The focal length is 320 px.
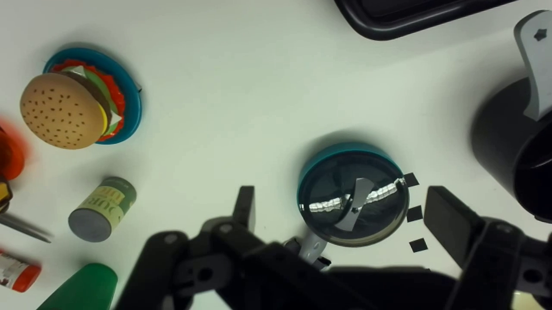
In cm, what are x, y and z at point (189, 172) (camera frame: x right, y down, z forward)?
(-9.8, 1.9, 35.5)

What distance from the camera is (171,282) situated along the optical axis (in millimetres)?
90

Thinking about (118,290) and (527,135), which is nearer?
(527,135)

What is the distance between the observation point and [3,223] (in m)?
0.39

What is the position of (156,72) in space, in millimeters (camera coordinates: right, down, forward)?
(-117, -81, 306)

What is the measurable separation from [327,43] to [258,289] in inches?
9.67

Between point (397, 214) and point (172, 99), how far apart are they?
26.0 cm

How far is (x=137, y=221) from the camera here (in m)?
0.39

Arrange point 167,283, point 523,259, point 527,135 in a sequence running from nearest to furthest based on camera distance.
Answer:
point 167,283 → point 523,259 → point 527,135

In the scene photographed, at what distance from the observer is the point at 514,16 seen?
0.27m

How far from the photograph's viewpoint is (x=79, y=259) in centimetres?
42.6

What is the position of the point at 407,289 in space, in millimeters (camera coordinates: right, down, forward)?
(36, 37, 88)

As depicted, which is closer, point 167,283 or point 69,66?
point 167,283

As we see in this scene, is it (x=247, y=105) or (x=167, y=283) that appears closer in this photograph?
(x=167, y=283)

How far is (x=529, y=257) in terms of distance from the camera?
110mm

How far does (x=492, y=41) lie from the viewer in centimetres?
28.1

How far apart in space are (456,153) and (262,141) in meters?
0.21

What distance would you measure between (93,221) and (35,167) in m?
0.12

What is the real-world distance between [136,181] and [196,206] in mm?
74

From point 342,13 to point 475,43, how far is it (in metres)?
0.13

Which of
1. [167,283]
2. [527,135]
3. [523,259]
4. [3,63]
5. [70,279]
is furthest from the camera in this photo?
[70,279]

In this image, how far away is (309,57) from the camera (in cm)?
29.5

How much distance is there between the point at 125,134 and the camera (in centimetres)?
32.2
